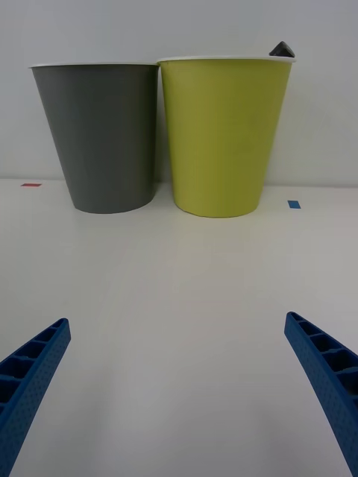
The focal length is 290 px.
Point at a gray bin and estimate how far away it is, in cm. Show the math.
Pixel: (104, 133)
Endpoints: (95, 64), (95, 212)
Size in pixels = 212 - 64 = 148 px
Real size ≈ 22.9 cm
Depth = focal length · real size / size in pixels = 290 · 22.9 / 148 = 44.9 cm
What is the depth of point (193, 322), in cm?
28.3
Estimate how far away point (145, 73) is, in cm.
42.4
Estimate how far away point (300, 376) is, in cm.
23.0
